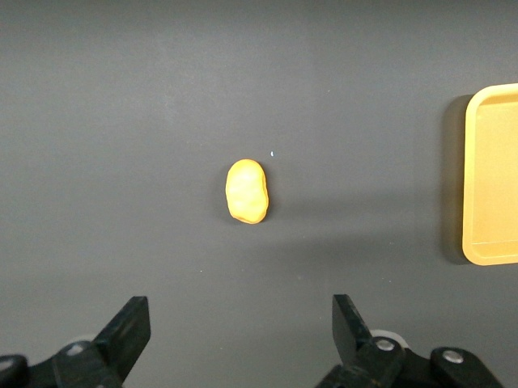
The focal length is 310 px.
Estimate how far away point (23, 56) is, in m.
0.448
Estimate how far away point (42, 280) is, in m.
0.511
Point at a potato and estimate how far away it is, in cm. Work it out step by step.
Location: (247, 191)
Edge pixels: (241, 159), (251, 224)
Size in the image = sqrt((251 - 241)^2 + (224 - 159)^2) = 66 px
Real size: about 9.3 cm
Depth = focal length * real size / size in the image = 310 * 9.3 / 66 = 43.7 cm
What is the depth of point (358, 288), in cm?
51.4
